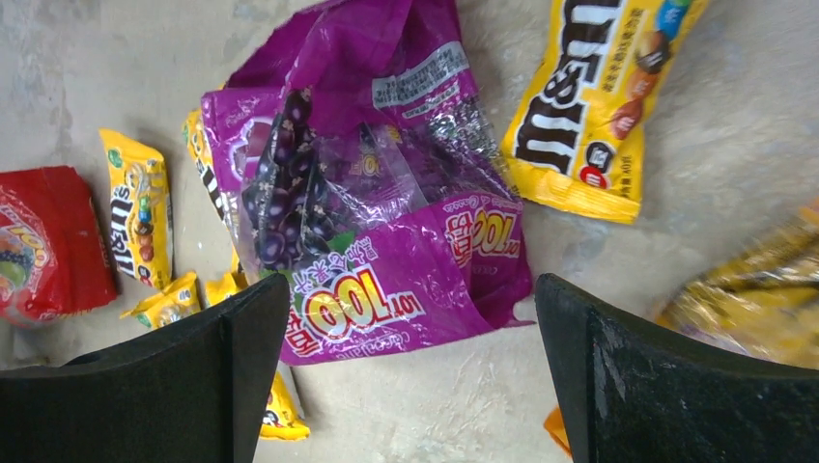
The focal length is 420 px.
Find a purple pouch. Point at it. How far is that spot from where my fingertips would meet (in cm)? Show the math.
Where the fingertips would meet: at (412, 281), depth ≈ 15.0 cm
Purple pouch: at (380, 207), depth ≈ 16.1 cm
Forward = object depth − fingertip depth = 16.1 − 15.0 = 1.1 cm
Right of the fingertips ≈ -1.3 cm
Down from the fingertips ≈ -2.7 cm
Distance = √(forward² + right² + down²) = √(1.1² + (-1.3)² + (-2.7)²) = 3.2 cm
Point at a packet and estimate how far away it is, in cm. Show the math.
Pixel: (573, 147)
Edge pixels: (536, 72), (652, 110)
Apparent span = √((652 − 536)² + (110 − 72)²) = 122 px
Actual span ≈ 4.7 cm
Distance = focal length × actual span / apparent span = 420 × 4.7 / 122 = 16.2 cm
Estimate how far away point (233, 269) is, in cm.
27.9
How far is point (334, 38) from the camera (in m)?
0.16
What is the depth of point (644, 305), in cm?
17.9
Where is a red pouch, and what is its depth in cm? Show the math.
Pixel: (55, 269)
Edge pixels: (41, 168), (59, 316)
Apparent span = √((59 − 41)² + (316 − 168)²) = 149 px
Actual span ≈ 12.8 cm
Distance = focal length × actual span / apparent span = 420 × 12.8 / 149 = 36.1 cm
